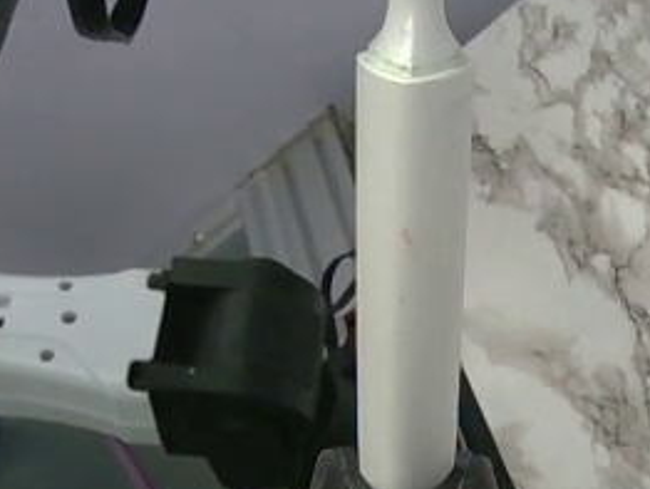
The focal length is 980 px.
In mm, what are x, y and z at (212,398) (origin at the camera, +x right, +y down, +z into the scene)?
(-45, 62, 395)

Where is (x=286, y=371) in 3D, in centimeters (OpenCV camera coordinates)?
(-1.5, 5.3, 40.8)

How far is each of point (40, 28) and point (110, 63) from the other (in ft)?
0.151

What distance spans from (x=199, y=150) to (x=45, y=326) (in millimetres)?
324

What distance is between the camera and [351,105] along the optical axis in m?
0.715

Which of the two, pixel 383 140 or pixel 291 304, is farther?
pixel 291 304

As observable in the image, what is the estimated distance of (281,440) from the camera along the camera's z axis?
413 mm

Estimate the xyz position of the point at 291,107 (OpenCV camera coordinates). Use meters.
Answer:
(-0.022, -0.095, 0.715)

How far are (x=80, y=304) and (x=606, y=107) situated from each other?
29.6 centimetres

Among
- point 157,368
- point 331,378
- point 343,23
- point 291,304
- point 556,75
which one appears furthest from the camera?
point 343,23

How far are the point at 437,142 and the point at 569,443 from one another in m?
0.358

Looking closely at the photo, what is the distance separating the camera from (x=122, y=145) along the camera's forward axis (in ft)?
2.313

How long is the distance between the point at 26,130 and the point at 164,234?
0.420 feet

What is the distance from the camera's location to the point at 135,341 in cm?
41.0

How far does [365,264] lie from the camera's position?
0.113 metres

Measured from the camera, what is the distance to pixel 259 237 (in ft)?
2.276

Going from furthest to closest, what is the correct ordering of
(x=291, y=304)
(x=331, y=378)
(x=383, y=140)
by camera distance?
(x=331, y=378) → (x=291, y=304) → (x=383, y=140)

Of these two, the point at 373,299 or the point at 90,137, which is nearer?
the point at 373,299

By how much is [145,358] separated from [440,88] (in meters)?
0.321

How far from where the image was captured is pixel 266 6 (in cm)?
66.0

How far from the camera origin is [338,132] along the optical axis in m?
0.696

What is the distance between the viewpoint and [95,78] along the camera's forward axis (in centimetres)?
67.1

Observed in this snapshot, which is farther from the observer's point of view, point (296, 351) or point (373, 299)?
point (296, 351)
